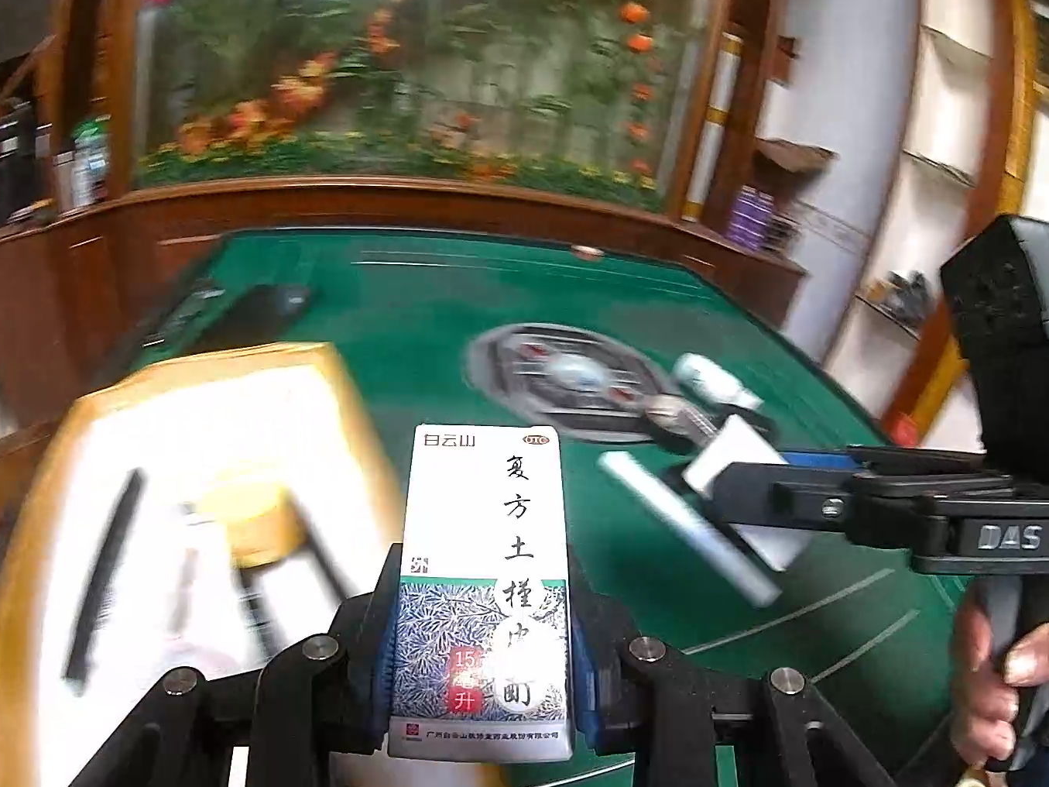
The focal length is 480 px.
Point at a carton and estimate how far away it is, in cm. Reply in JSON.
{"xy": [483, 588], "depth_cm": 9.5}
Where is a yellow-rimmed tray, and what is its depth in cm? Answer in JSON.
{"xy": [340, 394], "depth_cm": 30.3}
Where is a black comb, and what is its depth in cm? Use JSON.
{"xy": [104, 572], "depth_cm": 17.0}
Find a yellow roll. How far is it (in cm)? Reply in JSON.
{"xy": [255, 518], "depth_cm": 21.5}
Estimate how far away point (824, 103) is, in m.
1.111
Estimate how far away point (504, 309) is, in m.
0.494
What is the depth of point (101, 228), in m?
0.917
